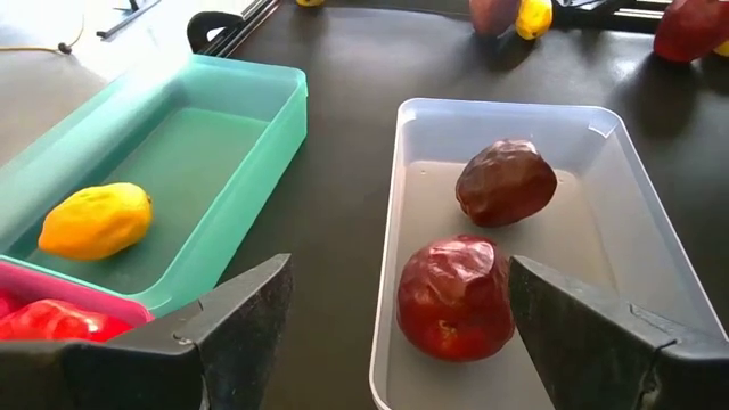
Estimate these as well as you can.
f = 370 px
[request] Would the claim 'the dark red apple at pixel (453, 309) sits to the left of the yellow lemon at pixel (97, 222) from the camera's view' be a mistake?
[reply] Yes
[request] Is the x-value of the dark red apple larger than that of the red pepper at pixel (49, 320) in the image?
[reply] Yes
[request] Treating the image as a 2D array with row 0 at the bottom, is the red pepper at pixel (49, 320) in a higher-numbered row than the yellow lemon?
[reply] No
